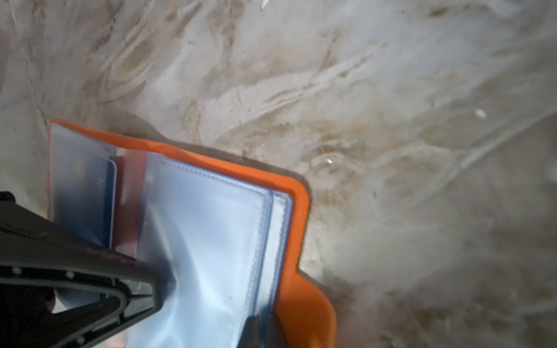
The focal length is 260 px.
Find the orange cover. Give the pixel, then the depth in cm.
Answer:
(307, 312), 8.9 cm

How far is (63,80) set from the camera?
0.16 m

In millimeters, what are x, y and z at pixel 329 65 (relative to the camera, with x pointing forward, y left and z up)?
(87, -16, 33)

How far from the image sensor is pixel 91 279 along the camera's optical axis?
94mm

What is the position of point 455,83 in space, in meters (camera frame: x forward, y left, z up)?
(0.073, -0.047, 0.022)

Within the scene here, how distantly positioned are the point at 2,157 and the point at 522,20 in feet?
1.04

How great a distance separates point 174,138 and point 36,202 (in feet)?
0.48

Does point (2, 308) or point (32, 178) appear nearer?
point (2, 308)

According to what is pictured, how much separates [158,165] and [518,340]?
5.10 inches

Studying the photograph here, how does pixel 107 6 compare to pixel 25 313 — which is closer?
pixel 25 313

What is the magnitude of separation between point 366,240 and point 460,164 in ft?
0.10

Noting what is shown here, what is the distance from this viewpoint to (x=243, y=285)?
0.10 m

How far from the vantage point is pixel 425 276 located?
0.08m

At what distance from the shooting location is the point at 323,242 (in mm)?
89

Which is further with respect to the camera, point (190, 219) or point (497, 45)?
point (190, 219)

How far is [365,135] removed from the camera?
0.08m

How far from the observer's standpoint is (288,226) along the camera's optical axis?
0.09 metres

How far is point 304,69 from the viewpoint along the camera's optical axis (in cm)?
9.1
